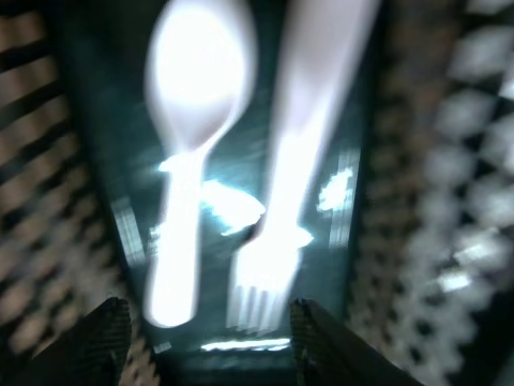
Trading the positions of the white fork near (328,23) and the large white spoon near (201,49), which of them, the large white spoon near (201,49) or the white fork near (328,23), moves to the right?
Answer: the large white spoon
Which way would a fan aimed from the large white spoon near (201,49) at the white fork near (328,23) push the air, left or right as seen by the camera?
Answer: right
